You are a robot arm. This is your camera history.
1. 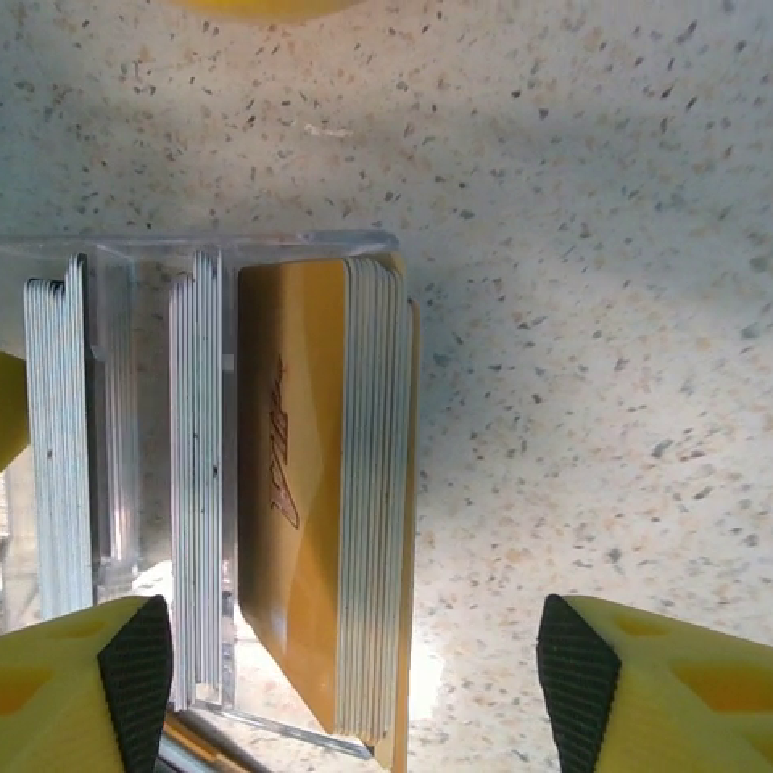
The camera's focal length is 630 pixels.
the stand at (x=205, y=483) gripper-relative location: left by 2.9cm, then up by 0.2cm, then forward by 3.4cm
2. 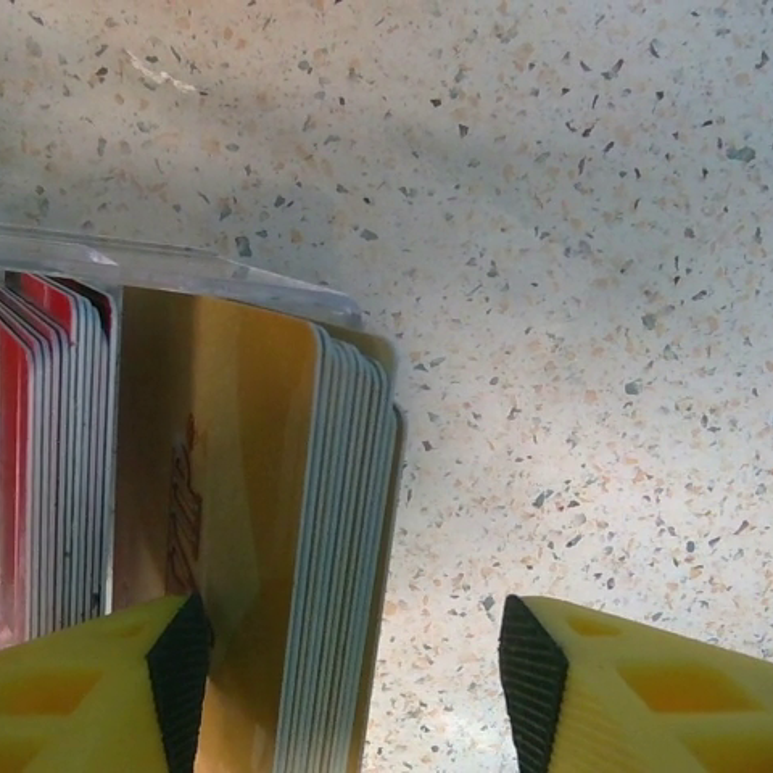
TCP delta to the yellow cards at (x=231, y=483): left by 1.8cm, then up by 2.1cm, then forward by 0.6cm
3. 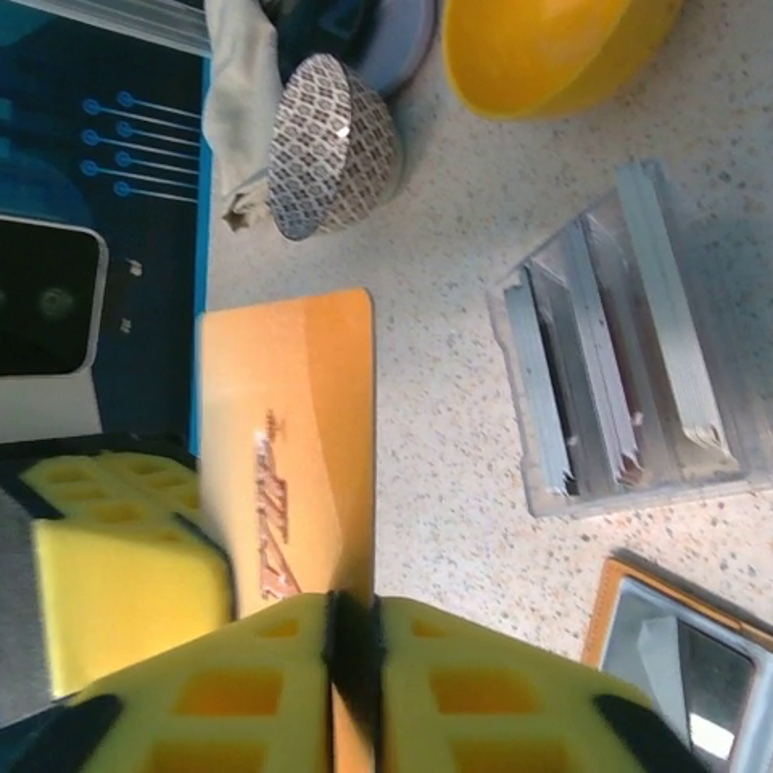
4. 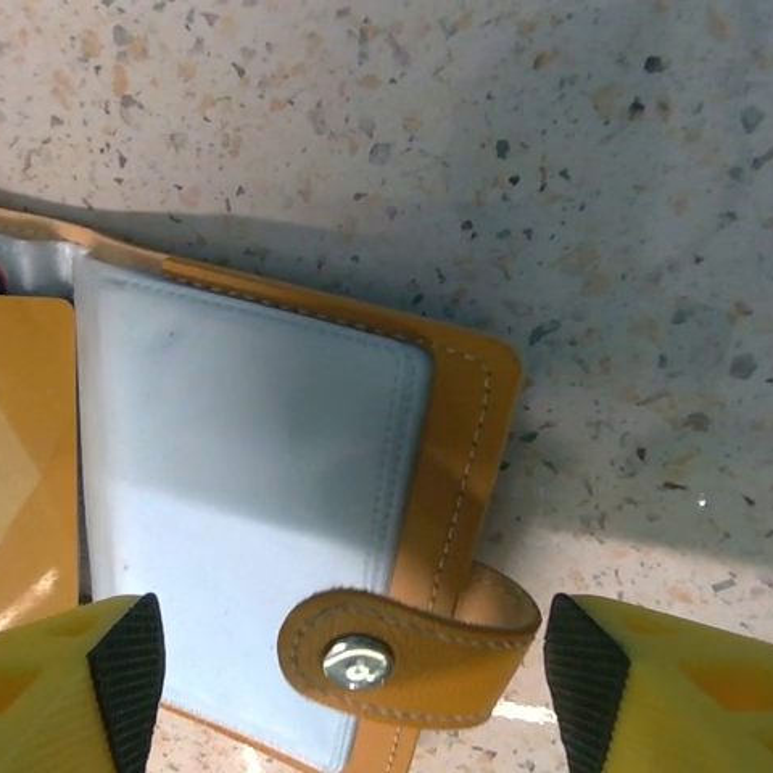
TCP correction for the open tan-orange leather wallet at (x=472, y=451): right by 1.8cm, then up by 2.2cm
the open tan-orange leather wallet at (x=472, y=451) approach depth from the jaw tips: 1.3cm
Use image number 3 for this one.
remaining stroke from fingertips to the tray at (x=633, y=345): 13.4cm
